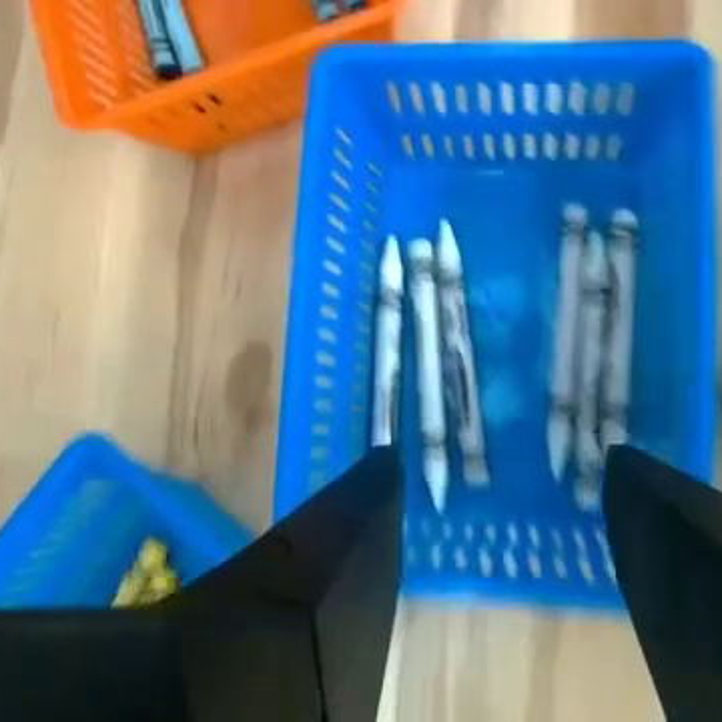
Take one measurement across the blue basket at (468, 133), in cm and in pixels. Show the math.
Real span ≈ 15.3 cm
Edges: (487, 597), (518, 44)
Span in the image = √((518 − 487)² + (597 − 44)²) = 554 px
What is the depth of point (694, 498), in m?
0.08
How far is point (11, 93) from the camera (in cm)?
26.6
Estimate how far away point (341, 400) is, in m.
0.21
